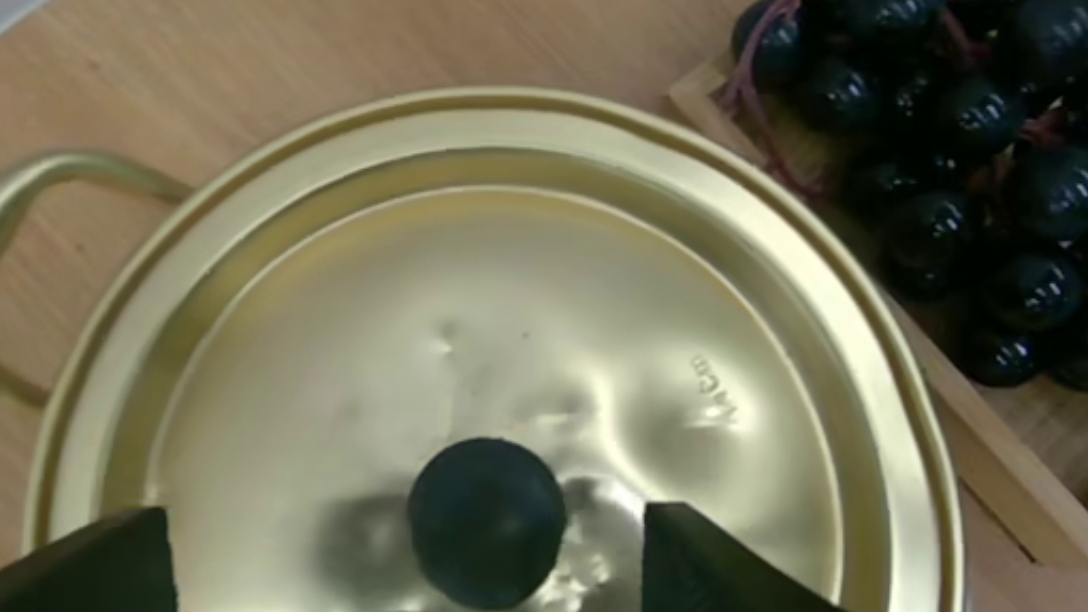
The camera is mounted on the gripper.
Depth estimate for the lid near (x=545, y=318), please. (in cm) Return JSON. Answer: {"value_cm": 16.0}
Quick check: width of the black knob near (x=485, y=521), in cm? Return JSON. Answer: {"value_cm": 2.5}
